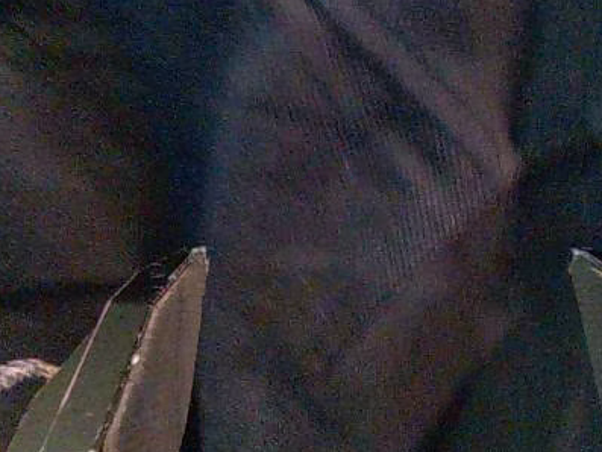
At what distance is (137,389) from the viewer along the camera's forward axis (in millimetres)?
78

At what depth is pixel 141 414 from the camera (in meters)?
0.08

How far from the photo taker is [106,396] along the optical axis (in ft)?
0.24

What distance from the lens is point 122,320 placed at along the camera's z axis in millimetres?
84

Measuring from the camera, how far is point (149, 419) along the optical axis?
3.21 inches

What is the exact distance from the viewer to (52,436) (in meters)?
0.07
